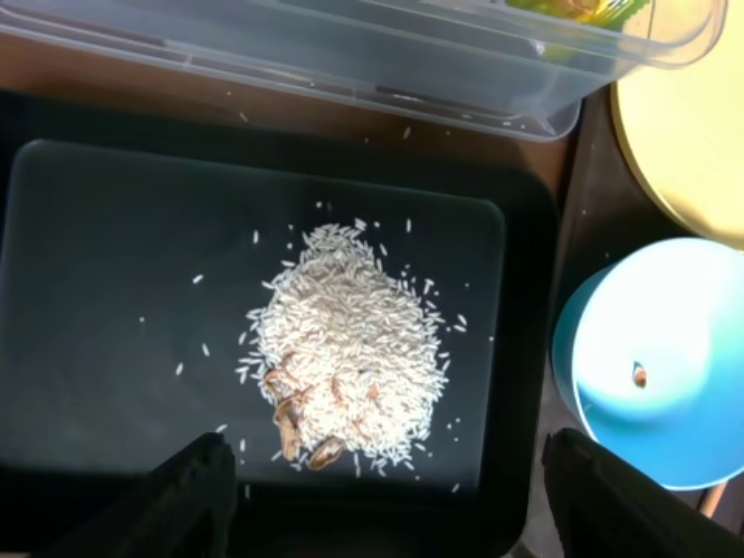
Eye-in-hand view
the rice-like scraps or the black bin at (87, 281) closer to end-of-arm tool = rice-like scraps
